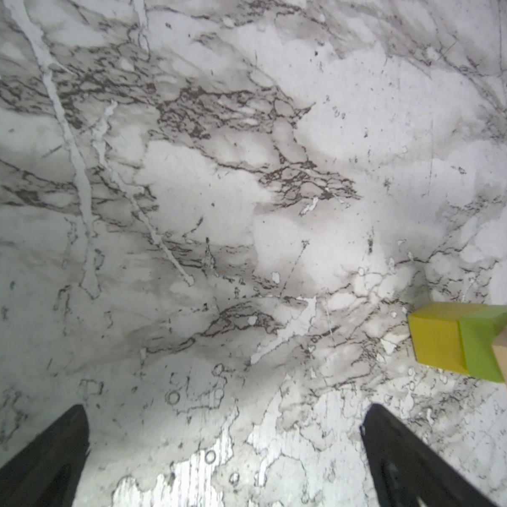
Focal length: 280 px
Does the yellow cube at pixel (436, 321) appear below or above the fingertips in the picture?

Above

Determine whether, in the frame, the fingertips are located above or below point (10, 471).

Above

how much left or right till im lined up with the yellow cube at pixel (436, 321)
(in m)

Right: 0.124 metres

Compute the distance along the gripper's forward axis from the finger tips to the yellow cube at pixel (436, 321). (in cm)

6.9 centimetres

